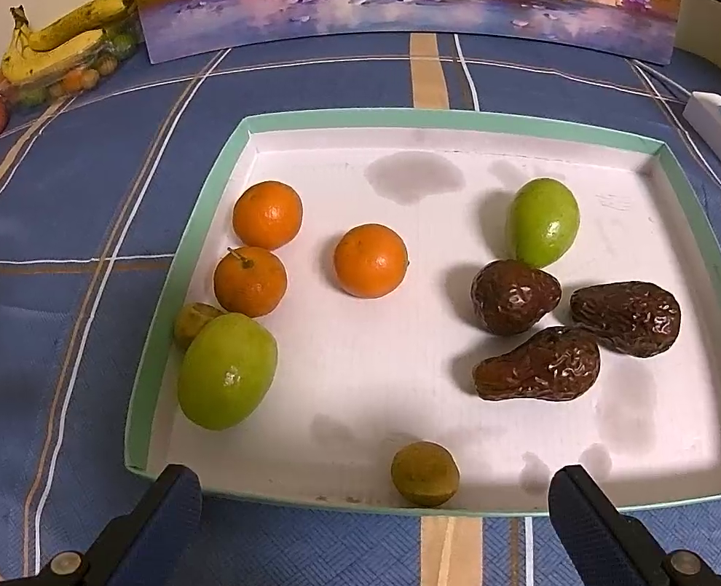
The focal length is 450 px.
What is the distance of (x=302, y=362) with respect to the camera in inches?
8.04

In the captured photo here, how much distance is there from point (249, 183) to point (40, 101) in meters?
0.423

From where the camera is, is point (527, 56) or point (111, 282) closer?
point (111, 282)

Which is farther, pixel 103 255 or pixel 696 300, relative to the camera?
pixel 103 255

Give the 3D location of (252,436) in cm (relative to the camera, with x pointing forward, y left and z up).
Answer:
(18.6, 4.8, -6.3)

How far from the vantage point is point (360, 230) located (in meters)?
0.208

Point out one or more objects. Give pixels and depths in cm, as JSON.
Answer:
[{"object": "smaller green fruit", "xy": [543, 222], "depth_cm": 20.3}, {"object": "small olive-coloured fruit", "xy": [196, 322], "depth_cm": 19.5}, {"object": "large green fruit", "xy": [226, 371], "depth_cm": 16.8}, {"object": "tray", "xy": [447, 126], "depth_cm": 27.0}, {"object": "small round brownish fruit", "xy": [425, 473], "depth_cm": 15.4}]

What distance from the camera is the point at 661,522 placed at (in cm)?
14.6

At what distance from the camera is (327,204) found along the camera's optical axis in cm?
26.0

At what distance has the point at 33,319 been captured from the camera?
0.778 ft

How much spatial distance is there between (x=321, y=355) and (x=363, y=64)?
27.6 cm

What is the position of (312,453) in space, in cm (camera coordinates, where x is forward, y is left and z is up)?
(18.0, 2.1, -6.8)

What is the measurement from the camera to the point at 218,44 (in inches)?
16.32

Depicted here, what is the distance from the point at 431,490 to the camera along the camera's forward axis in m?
0.151

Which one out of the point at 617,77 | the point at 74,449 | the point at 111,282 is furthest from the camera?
the point at 617,77

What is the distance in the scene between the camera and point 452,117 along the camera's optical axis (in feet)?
0.870

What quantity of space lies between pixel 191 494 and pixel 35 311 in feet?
0.763

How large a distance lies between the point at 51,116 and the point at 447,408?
20.64 inches
